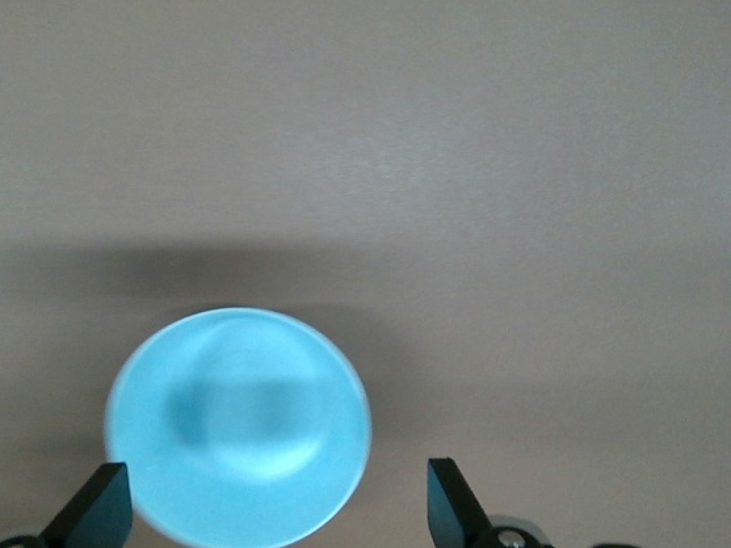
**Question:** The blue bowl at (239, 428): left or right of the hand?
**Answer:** left

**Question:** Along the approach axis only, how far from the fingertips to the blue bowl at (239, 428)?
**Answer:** 11.8 centimetres

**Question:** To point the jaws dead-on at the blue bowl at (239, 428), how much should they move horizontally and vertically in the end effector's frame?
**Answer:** left: 3.0 centimetres; down: 2.7 centimetres

